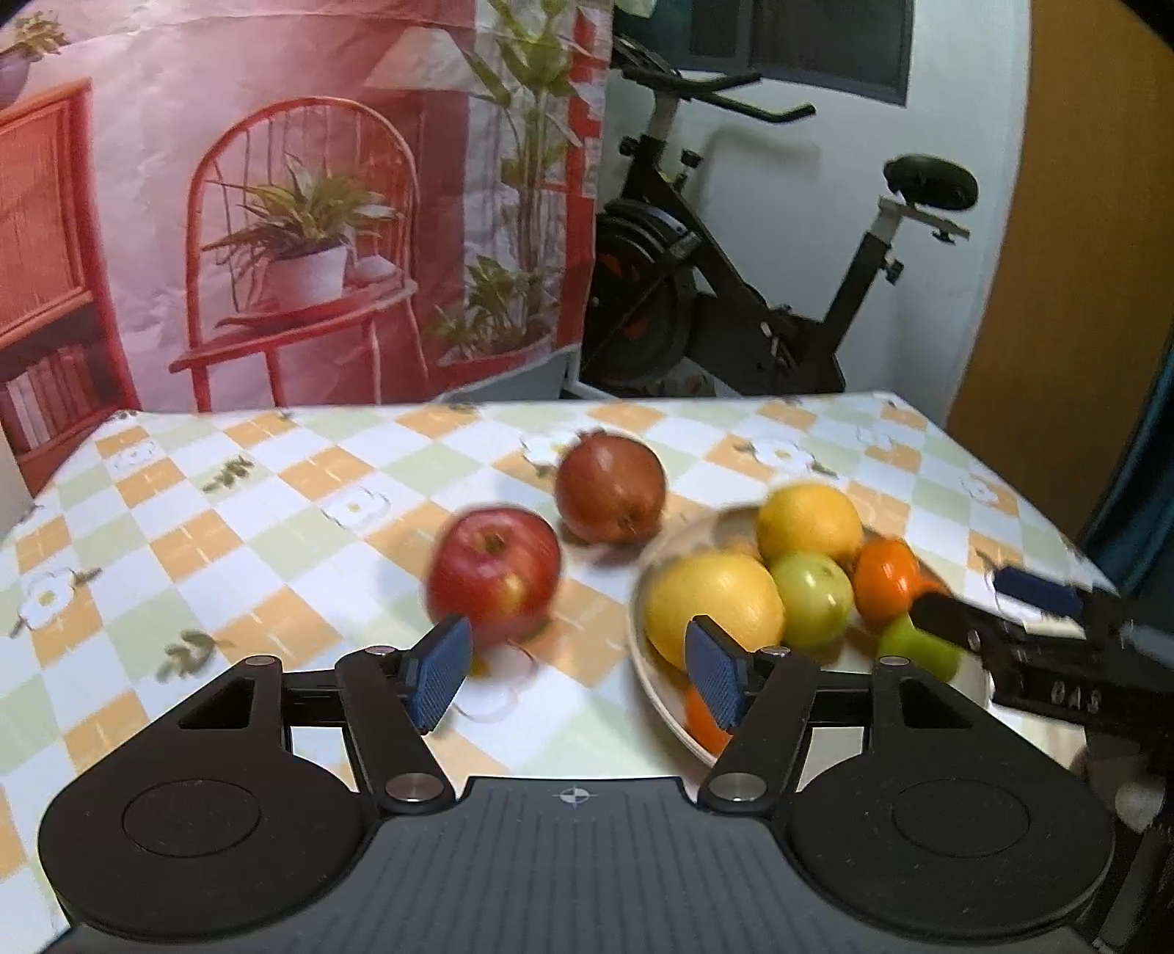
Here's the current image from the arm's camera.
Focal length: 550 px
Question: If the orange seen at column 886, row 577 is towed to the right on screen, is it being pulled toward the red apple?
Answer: No.

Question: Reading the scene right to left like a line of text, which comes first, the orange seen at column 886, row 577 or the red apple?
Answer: The orange.

